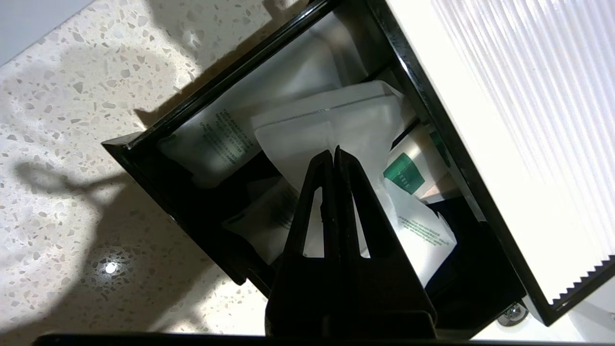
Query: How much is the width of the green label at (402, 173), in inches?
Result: 0.6 in.
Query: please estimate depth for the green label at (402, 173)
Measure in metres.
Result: 0.171 m.
